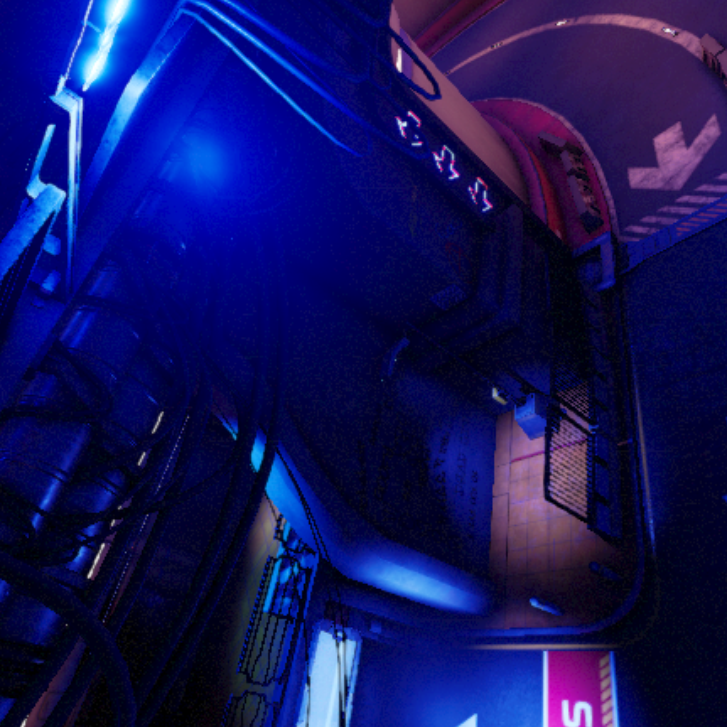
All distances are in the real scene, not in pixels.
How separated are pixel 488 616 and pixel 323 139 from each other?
41.3ft

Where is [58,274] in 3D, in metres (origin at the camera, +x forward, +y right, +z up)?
(5.46, -2.88, 0.83)

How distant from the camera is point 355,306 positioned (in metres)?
15.5

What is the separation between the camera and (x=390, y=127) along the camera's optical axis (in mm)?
13862

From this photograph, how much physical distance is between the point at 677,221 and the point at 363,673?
629 inches

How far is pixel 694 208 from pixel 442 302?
27.7 feet

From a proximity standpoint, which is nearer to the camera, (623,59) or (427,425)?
(427,425)

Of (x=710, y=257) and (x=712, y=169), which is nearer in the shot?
(x=710, y=257)

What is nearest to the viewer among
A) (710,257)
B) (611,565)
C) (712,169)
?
(611,565)

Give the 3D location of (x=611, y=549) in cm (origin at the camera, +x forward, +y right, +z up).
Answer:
(1235, 601, -449)

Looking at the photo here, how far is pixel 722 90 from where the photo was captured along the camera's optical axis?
17.3 meters

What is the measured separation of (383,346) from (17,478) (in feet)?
35.9

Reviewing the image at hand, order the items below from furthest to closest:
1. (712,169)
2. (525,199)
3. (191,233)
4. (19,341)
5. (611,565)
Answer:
(525,199) > (712,169) > (611,565) > (191,233) > (19,341)

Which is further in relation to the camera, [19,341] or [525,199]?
[525,199]

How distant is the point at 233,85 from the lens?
9.86m

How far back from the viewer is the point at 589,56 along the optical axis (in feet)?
83.4

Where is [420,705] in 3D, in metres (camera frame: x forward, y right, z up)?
(14.77, 1.67, -9.77)

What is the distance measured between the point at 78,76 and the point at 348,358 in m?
11.4

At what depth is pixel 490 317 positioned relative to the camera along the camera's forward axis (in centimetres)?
1406

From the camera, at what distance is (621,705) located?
34.9 ft

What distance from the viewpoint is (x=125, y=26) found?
1048 cm

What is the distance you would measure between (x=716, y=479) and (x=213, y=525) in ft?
50.7

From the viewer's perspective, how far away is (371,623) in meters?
14.2
